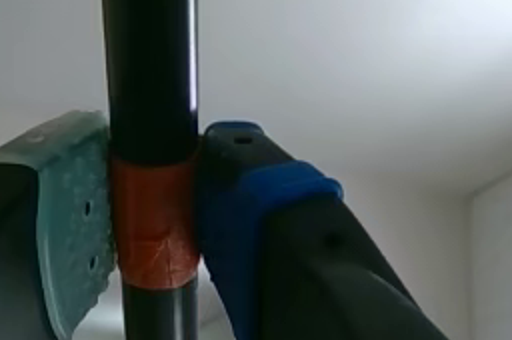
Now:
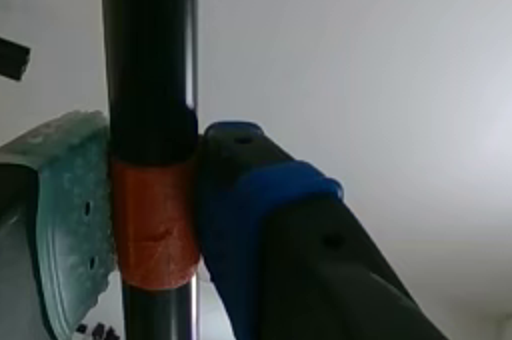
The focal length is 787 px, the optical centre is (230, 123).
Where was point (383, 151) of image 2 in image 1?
[325, 44]
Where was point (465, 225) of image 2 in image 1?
[417, 107]
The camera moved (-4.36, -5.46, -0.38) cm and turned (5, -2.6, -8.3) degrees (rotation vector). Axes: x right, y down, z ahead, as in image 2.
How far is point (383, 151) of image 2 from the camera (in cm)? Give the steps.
In image 1: (325, 44)
Lens distortion: small
Corrected for the turn = (325, 44) rotated by (-5, 2.6, 8.3) degrees = (366, 130)
Shift in y = 130 - 151 = -21 px
Pixels from centre = 130 - 123 = 7 px
Depth = (focal length * move down - pixels from centre * move ahead) / shift = (787 * (-5.46) - 7 * (-0.38)) / (-21) = (-4297.02 - (-2.66)) / (-21) = -4294.36 / (-21) = 204.5 cm
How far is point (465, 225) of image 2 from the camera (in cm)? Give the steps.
In image 1: (417, 107)
Lens distortion: small
Corrected for the turn = (417, 107) rotated by (-5, 2.6, 8.3) degrees = (451, 206)
Shift in y = 206 - 225 = -19 px
Pixels from centre = 206 - 123 = 83 px
Depth = (focal length * move down - pixels from centre * move ahead) / shift = (787 * (-5.46) - 83 * (-0.38)) / (-19) = (-4297.02 - (-31.54)) / (-19) = -4265.48 / (-19) = 224.5 cm
